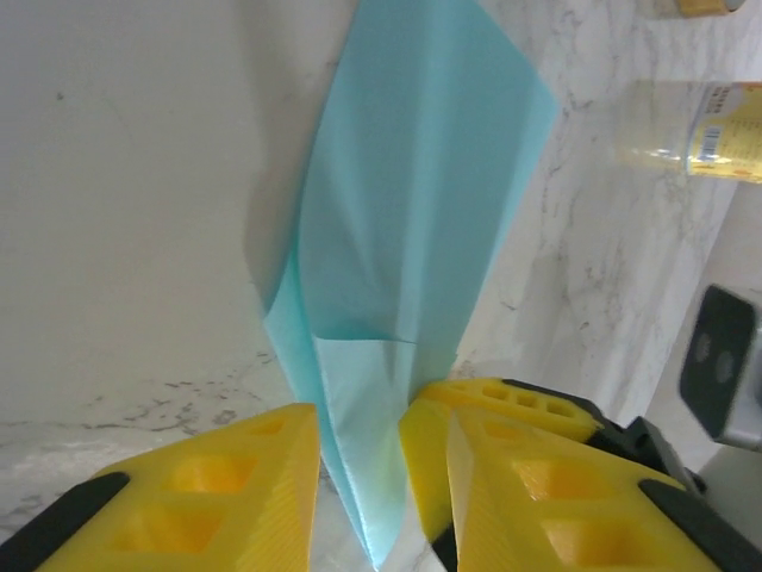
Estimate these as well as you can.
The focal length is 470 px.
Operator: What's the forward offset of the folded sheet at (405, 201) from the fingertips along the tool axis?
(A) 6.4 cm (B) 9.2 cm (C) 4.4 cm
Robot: A
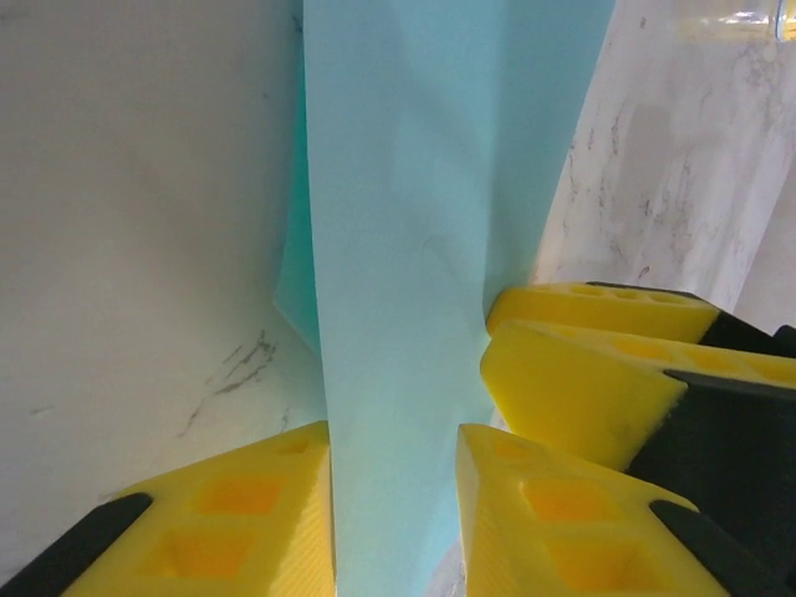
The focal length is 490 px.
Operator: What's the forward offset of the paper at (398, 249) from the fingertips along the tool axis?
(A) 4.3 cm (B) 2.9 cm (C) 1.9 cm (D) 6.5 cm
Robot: B
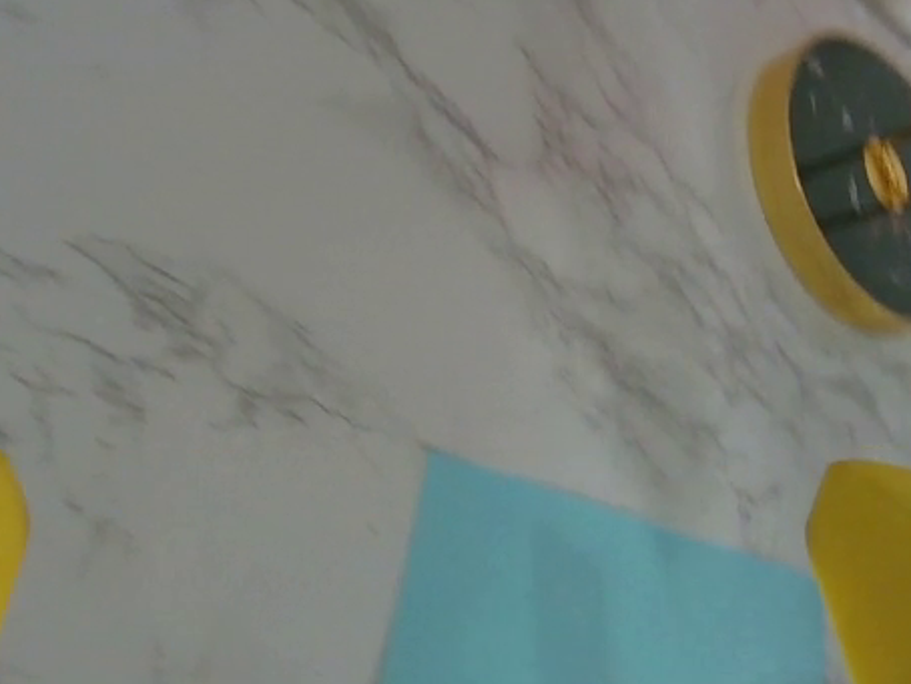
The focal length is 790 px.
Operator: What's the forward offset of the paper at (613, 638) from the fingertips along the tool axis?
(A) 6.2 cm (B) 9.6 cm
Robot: B
